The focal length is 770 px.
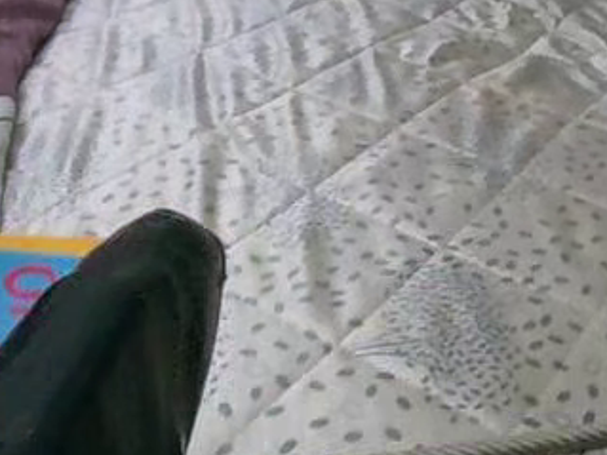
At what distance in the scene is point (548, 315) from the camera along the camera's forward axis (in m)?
0.414

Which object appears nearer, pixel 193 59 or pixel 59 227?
pixel 59 227

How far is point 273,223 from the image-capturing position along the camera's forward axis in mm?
476

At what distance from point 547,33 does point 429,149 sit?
25.6 centimetres

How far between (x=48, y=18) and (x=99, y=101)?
125 mm

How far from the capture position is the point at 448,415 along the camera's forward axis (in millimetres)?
360

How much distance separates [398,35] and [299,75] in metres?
0.122

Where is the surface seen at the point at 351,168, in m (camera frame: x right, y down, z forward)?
(0.033, -0.040, 0.524)

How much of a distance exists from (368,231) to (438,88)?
7.88 inches

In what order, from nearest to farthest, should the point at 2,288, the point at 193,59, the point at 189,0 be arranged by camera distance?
the point at 2,288 < the point at 193,59 < the point at 189,0

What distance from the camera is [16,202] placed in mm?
490

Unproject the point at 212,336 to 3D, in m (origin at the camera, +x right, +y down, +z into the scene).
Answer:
(-0.011, 0.014, 0.102)

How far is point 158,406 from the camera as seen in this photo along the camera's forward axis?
0.082 m

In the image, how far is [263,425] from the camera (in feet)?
1.177

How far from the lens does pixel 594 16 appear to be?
0.754 meters

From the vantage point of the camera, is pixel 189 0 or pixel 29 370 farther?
pixel 189 0

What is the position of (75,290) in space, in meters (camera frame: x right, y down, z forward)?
(-0.022, 0.006, 0.080)

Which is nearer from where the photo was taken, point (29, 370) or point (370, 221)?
point (29, 370)

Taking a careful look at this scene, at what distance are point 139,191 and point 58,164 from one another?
61 millimetres

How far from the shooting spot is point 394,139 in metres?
0.554

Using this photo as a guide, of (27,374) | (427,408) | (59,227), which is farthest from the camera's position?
(59,227)

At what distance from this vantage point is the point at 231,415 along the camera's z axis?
1.189ft

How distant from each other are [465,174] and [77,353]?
47.3 cm
